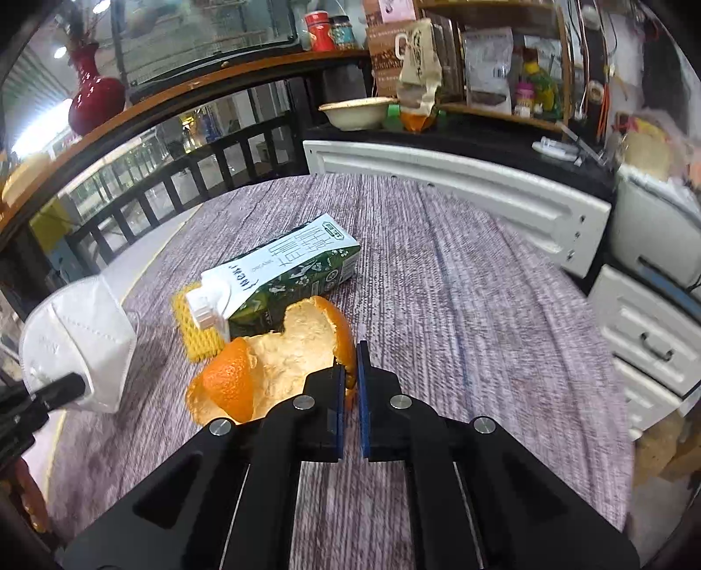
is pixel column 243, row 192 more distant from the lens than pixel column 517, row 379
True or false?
True
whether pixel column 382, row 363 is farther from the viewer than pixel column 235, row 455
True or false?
True
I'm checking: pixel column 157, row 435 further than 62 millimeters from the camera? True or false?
True
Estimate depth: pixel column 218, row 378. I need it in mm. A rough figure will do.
106 millimeters
